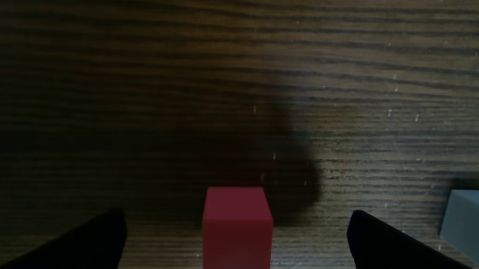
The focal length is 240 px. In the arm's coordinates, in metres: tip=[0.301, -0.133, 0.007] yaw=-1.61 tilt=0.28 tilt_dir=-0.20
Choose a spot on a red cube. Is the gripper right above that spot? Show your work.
Red cube: pixel (236, 215)
Where the gripper would land: (235, 224)
Gap right in the picture ≈ 0.000 m
Gap up in the picture ≈ 0.008 m
Picture right, in the arm's axes = (cos(yaw), sin(yaw)) = (cos(-1.61), sin(-1.61)) = (-0.039, -0.999)
Picture up, in the arm's axes = (-sin(yaw), cos(yaw)) = (0.999, -0.039)
Move = gap right * picture right + gap up * picture up = 0.000 * (-0.039, -0.999) + 0.008 * (0.999, -0.039) = (0.008, 0.000) m
New position = tip + move = (0.301, -0.133) + (0.008, 0.000) = (0.309, -0.133) m
Length of the move = sqrt(0.008^2 + 0.000^2) = 0.008 m
Lined up (within 0.02 m)? 0.008 < 0.02, so yes
